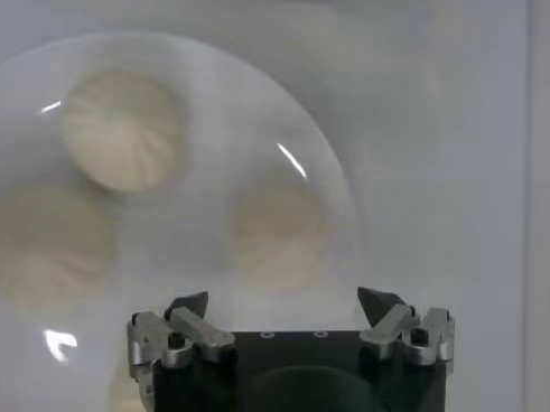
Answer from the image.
What's the depth to the spot at (214,288), in cm? Round it. Digits only.
29
Please estimate how far the spot at (89,73) lies from the baozi near (277,235). (in cm) Round it. Digits only.
18
depth of the baozi near (277,235)
(in cm) Round it. Digits only.
31
